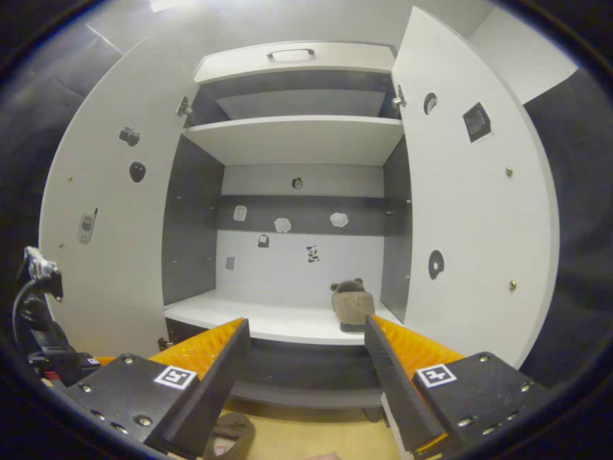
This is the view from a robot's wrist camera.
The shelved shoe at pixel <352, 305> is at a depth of 14 inches.
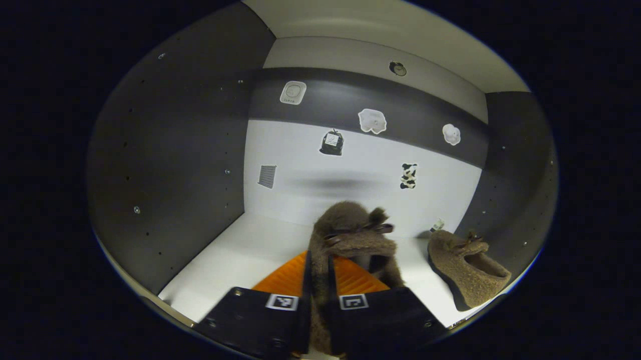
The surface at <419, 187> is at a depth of 10 inches.
